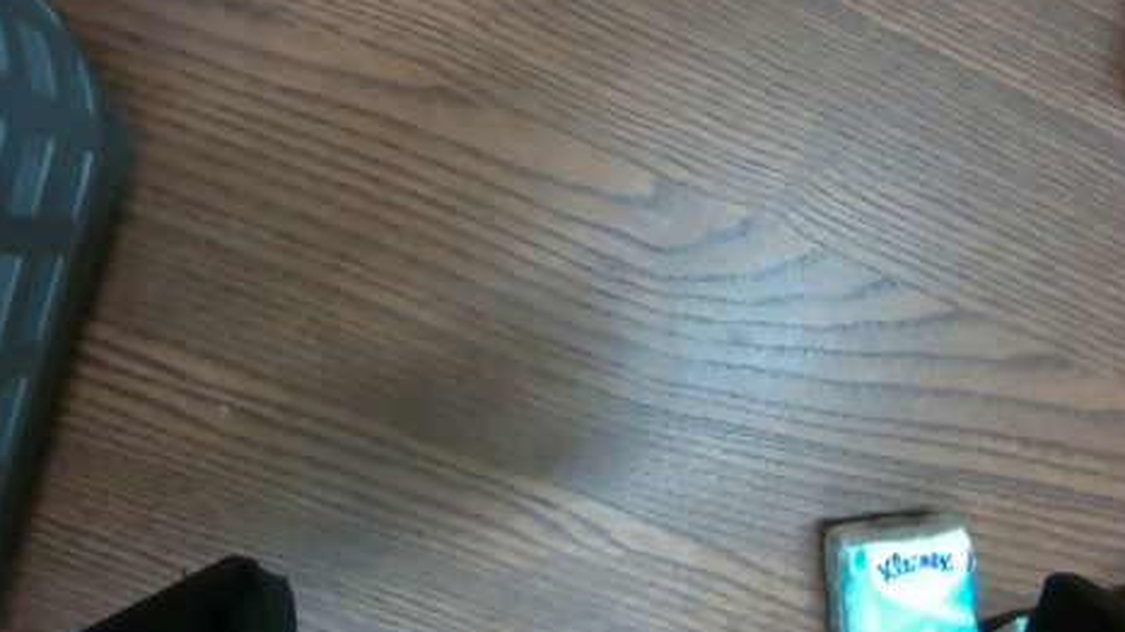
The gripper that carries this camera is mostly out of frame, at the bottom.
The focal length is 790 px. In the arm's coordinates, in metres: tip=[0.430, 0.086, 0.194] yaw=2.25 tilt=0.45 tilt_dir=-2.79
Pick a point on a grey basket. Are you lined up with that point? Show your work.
Grey basket: at (3, 160)
Where the gripper would land: (567, 406)
Error right in the image ≈ -0.139 m
Error up in the image ≈ 0.071 m
Image right, in the arm's axes = (cos(yaw), sin(yaw)) = (cos(2.25), sin(2.25)) = (-0.628, 0.778)
Image up, in the arm's axes = (-sin(yaw), cos(yaw)) = (-0.778, -0.628)
Move = error right × image right + error up × image up = -0.139 × (-0.628, 0.778) + 0.071 × (-0.778, -0.628) = (0.032, -0.153) m
Target = tip + move = (0.430, 0.086) + (0.032, -0.153) = (0.462, -0.067) m
Length of the move = √(0.032² + (-0.153)²) = 0.156 m
Lined up (within 0.02 m)? 0.156 ≥ 0.02, so no
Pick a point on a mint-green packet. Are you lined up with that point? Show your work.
Mint-green packet: at (899, 558)
Where the gripper would land: (567, 406)
Error right in the image ≈ 0.119 m
Error up in the image ≈ -0.053 m
Image right, in the arm's axes = (cos(yaw), sin(yaw)) = (cos(2.25), sin(2.25)) = (-0.628, 0.778)
Image up, in the arm's axes = (-sin(yaw), cos(yaw)) = (-0.778, -0.628)
Move = error right × image right + error up × image up = 0.119 × (-0.628, 0.778) + (-0.053) × (-0.778, -0.628) = (-0.033, 0.126) m
Target = tip + move = (0.430, 0.086) + (-0.033, 0.126) = (0.397, 0.212) m
Length of the move = √((-0.033)² + 0.126²) = 0.130 m
Lined up (within 0.02 m)? 0.130 ≥ 0.02, so no
